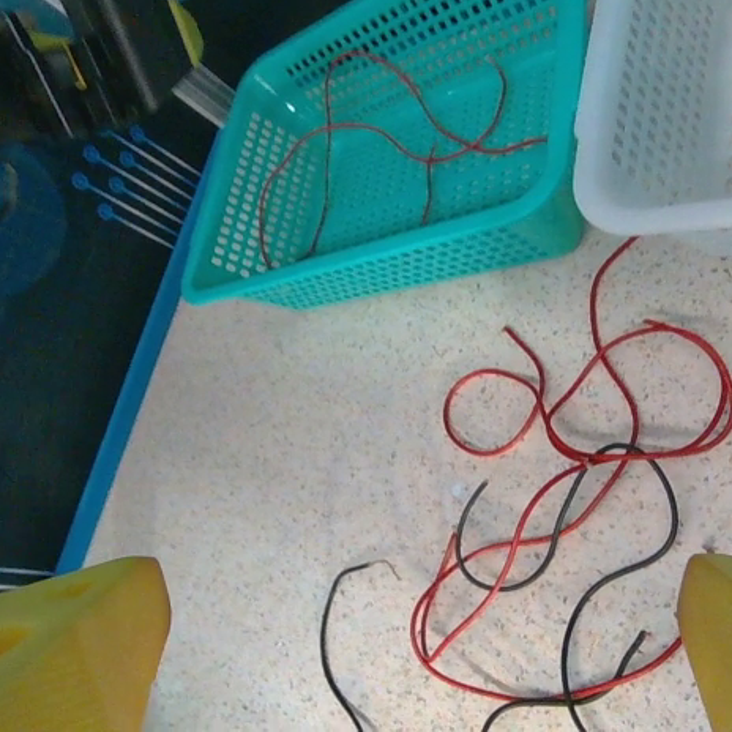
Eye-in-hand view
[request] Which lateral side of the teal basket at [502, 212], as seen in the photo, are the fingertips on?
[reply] left
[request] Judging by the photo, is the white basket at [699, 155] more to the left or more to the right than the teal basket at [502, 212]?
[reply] right
